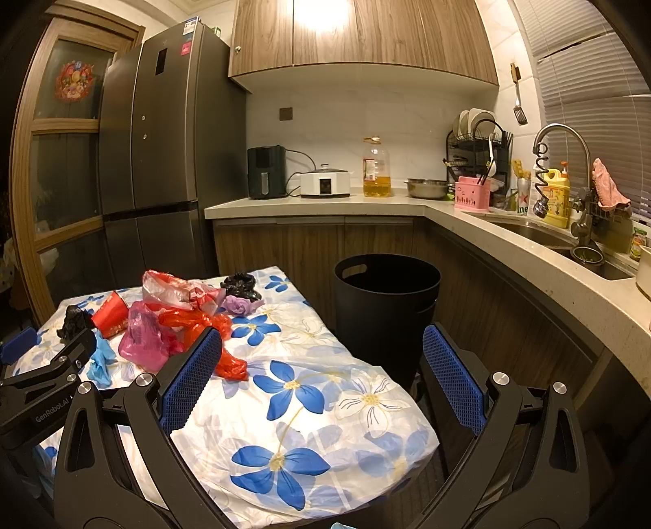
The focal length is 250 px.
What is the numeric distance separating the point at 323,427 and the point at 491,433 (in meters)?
0.252

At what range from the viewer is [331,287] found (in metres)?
1.129

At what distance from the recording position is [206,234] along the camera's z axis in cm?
107.7

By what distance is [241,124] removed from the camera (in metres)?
1.351

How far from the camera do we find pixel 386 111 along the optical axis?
1336 millimetres

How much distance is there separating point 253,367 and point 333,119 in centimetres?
148.9

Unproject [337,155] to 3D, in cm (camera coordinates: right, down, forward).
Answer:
(9.6, -64.5, 145.4)

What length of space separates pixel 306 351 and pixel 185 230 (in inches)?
34.05

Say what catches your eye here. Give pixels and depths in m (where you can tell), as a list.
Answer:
- oil bottle [376,169]: 1.257 m
- kitchen counter [468,220]
- sink [541,236]
- pink bag [143,338]: 0.267 m
- black trash bin [387,309]: 0.405 m

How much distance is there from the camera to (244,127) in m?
1.400

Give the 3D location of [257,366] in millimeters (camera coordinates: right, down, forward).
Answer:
(-96, 158, 333)

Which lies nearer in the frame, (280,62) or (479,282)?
(479,282)

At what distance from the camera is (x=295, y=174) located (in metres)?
1.364

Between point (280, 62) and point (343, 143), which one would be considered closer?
point (280, 62)

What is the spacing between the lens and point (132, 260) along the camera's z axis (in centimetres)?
104.5

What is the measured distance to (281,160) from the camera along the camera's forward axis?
132.9 centimetres

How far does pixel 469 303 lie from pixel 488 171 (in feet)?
1.790

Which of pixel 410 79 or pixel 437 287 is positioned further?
pixel 410 79
